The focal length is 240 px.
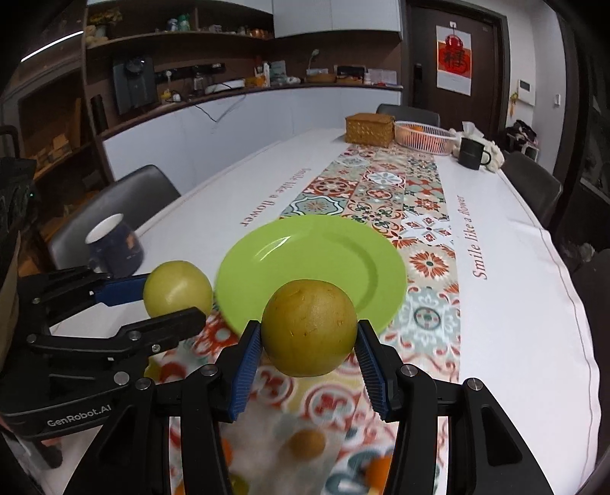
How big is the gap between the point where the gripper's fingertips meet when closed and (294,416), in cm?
9.7

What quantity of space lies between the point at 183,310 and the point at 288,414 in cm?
12.1

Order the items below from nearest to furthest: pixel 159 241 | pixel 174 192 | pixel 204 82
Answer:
pixel 159 241
pixel 174 192
pixel 204 82

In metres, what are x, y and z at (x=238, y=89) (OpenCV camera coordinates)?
(-0.420, -1.042, 1.088)

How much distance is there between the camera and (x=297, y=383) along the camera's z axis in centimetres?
18.5

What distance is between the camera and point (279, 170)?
55.9cm

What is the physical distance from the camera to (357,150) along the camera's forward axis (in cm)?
67.4

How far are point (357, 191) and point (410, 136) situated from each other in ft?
1.53

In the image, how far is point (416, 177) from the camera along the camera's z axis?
0.51m

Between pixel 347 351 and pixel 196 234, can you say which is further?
pixel 196 234

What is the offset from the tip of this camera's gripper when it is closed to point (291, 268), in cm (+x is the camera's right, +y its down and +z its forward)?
(-2.2, -2.9, 15.6)

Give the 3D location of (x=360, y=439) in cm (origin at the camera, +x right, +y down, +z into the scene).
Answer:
(4.1, 14.0, 14.4)

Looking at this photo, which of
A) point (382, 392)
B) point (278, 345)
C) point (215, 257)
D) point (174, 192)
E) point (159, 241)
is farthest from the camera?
point (174, 192)

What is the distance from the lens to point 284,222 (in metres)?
0.33

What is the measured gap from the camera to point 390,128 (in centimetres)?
70.2

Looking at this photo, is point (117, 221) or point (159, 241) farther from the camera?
point (159, 241)

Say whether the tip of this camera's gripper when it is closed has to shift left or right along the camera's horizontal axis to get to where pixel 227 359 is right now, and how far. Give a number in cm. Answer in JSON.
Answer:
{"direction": "left", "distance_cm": 3.2}

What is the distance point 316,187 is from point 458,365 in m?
0.40

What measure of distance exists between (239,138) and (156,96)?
0.62 metres

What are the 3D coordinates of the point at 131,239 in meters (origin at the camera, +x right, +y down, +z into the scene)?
(-0.275, -0.036, 0.288)

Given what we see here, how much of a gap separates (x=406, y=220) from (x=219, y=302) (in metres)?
0.31

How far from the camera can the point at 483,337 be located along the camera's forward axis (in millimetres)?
195

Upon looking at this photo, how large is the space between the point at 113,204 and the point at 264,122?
1302 mm

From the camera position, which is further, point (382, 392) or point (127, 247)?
point (127, 247)

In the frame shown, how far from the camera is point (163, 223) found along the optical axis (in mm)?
411

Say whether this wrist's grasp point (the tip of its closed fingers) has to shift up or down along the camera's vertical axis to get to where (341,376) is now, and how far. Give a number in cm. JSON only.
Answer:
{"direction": "down", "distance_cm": 6.4}

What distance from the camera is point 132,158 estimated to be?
692mm
